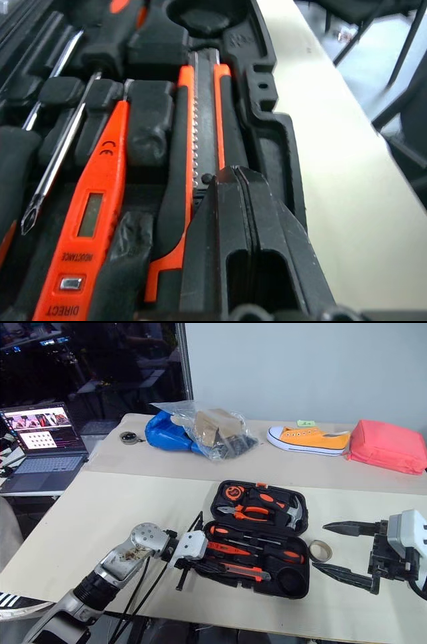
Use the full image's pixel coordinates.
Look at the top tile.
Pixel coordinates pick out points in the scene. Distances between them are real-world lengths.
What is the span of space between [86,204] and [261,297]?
6.0cm

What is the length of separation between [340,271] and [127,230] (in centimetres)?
7.4

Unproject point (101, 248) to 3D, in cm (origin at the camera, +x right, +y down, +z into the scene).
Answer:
(-3.3, 2.6, 7.8)

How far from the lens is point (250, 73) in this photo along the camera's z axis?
12.8 centimetres

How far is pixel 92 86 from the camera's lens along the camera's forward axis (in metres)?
0.120

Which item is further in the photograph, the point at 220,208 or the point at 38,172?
the point at 38,172

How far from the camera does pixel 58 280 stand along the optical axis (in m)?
0.072

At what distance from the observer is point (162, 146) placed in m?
0.106

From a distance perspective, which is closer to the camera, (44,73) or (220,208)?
(220,208)

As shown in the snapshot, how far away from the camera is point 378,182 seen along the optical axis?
11.6 centimetres

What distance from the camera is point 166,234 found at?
83 millimetres

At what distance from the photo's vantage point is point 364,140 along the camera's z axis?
0.129 meters

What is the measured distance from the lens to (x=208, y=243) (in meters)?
0.062

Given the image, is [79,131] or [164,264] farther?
[79,131]

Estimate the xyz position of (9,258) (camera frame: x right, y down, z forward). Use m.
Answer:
(-0.064, 0.030, 0.083)

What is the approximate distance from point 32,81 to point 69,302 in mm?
102

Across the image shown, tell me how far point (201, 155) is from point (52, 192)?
0.057 metres
